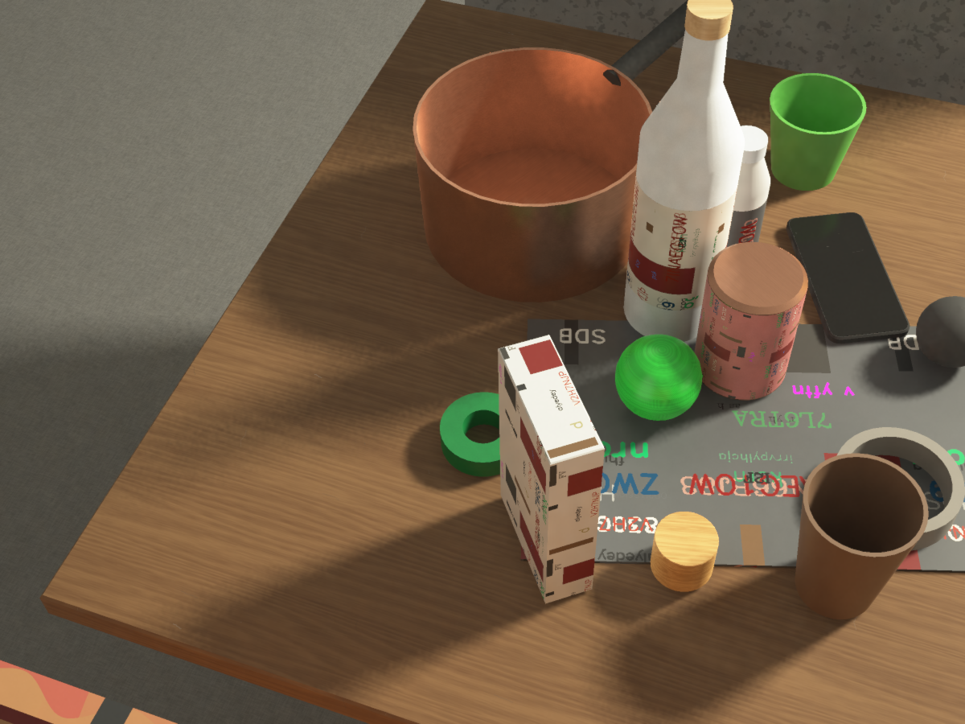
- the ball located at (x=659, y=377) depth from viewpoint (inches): 38.0
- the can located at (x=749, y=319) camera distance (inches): 37.2
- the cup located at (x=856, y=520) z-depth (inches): 35.5
